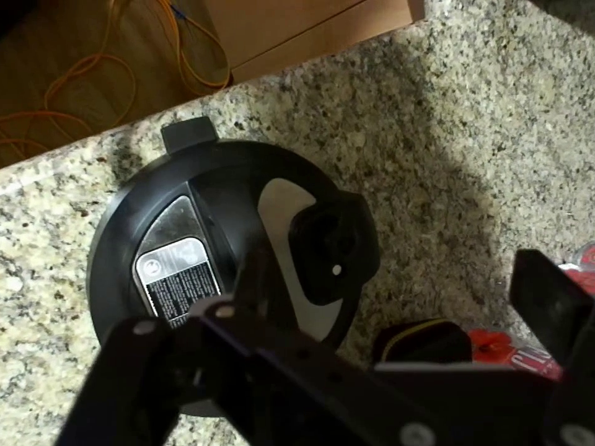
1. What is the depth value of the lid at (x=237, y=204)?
12.0 in
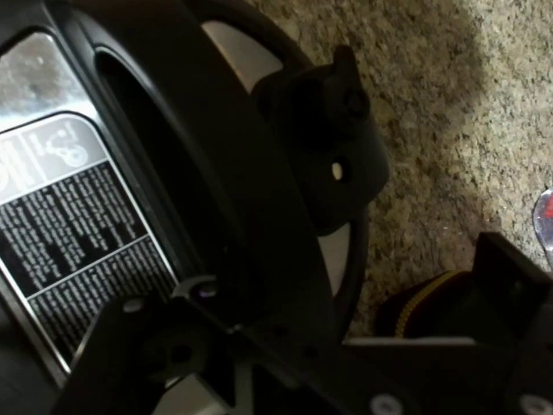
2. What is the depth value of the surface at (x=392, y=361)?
3.5 in
